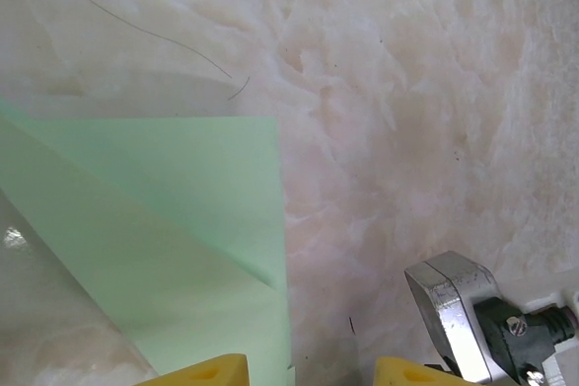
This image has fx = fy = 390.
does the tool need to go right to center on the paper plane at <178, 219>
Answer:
no
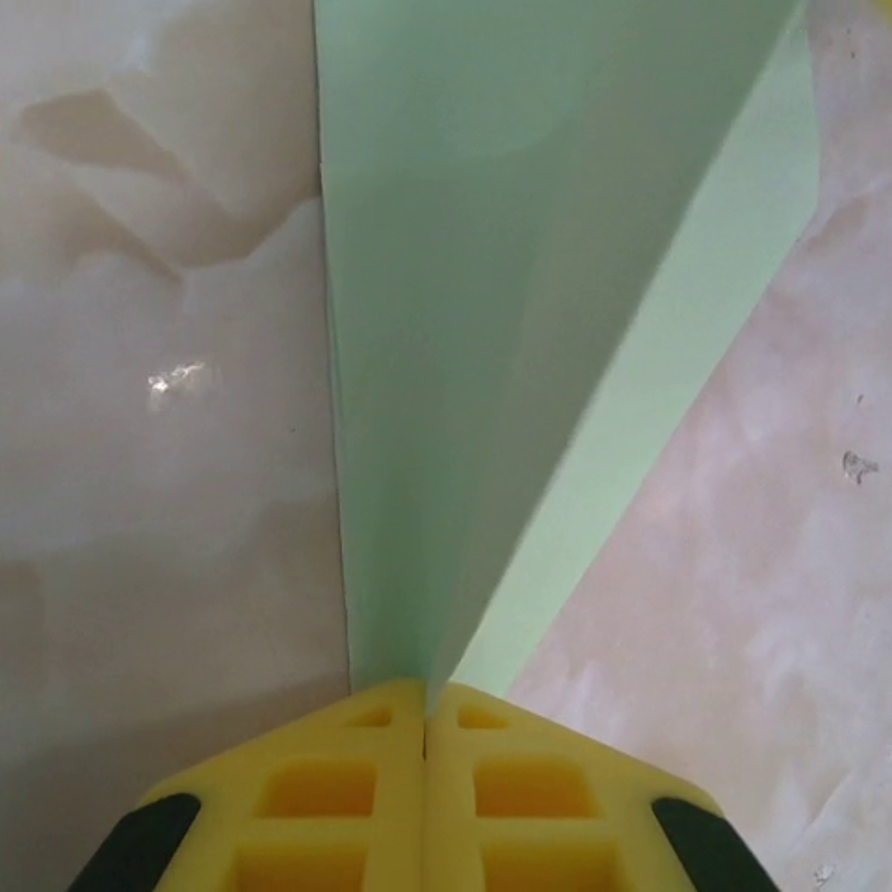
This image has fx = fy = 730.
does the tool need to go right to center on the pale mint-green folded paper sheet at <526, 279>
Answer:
yes
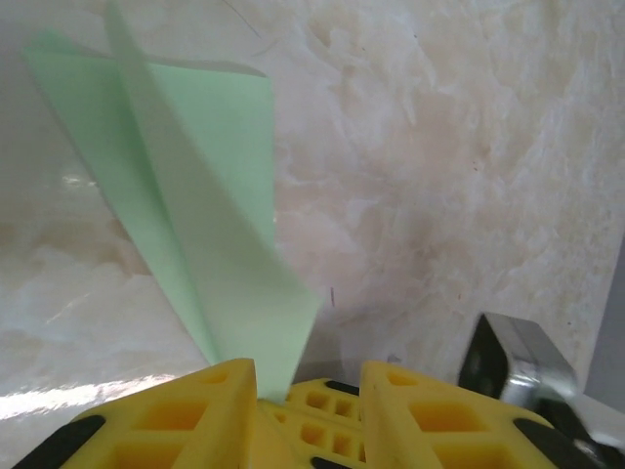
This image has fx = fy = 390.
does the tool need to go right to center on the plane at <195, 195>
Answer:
no
